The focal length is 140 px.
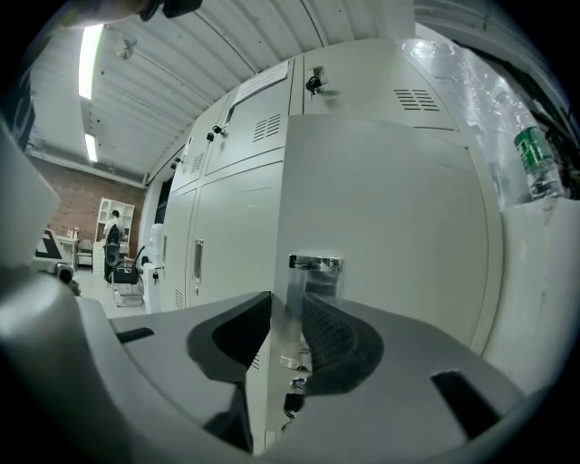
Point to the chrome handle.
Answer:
(312,264)

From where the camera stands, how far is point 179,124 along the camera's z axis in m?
1.555

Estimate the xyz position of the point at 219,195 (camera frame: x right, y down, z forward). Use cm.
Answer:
(-15.4, -7.3, 28.8)

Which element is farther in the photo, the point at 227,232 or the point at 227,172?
the point at 227,172

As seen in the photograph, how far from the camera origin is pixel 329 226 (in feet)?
0.557

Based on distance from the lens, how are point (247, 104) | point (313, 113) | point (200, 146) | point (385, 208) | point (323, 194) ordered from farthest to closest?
point (200, 146) > point (247, 104) > point (313, 113) > point (323, 194) > point (385, 208)

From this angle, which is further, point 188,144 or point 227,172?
point 188,144

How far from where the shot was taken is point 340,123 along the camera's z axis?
0.594ft

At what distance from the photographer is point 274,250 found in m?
0.202

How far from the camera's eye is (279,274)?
192 millimetres

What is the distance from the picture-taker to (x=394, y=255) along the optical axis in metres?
0.130

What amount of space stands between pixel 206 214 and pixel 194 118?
2307 millimetres

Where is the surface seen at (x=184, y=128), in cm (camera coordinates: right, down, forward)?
(-174.2, -167.7, 167.0)

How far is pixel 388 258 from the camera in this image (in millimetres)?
132

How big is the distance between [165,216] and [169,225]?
0.100 m

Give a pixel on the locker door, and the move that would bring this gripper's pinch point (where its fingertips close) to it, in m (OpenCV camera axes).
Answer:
(389, 217), offset (0.125, -0.065, 0.031)

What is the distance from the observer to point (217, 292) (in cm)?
24.9

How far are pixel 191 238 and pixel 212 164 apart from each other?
0.212 meters

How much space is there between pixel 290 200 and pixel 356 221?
98 mm
